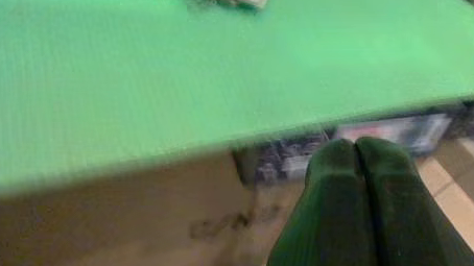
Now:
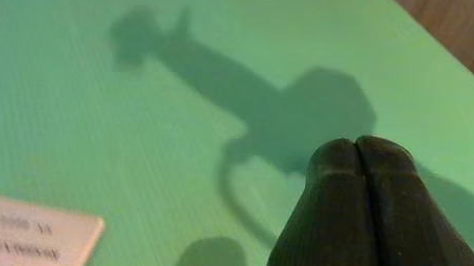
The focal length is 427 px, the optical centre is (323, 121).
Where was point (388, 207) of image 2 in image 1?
on the gripper
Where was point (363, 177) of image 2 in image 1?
on the gripper
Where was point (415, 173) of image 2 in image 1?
on the gripper
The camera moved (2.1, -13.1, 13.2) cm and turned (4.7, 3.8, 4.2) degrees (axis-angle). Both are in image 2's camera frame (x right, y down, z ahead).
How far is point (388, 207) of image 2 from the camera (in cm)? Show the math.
Match in image 1: it moves with the camera, so can't triangulate
Depth ≈ 6.8 cm
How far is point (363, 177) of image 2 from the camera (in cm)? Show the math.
Match in image 1: it moves with the camera, so can't triangulate
Depth ≈ 7.9 cm
